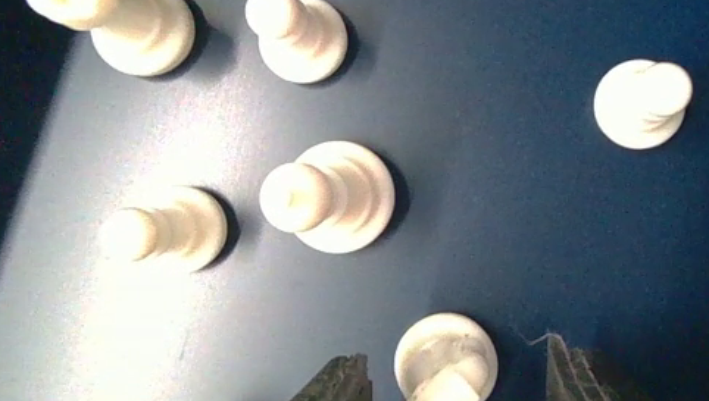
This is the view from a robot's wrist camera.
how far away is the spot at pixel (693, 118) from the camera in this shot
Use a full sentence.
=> Looking through the camera, the spot at pixel (693, 118) is about 0.107 m away.
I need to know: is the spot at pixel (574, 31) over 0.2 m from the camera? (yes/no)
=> no
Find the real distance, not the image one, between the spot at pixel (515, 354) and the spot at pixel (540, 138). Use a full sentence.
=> The 3D distance between the spot at pixel (515, 354) and the spot at pixel (540, 138) comes to 0.040 m.
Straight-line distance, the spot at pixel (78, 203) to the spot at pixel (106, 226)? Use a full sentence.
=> The actual distance between the spot at pixel (78, 203) and the spot at pixel (106, 226) is close to 0.030 m.
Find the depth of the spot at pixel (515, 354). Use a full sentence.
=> The range from the camera to the spot at pixel (515, 354) is 0.113 m.
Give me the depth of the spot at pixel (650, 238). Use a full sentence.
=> From the lens, the spot at pixel (650, 238) is about 0.108 m away.
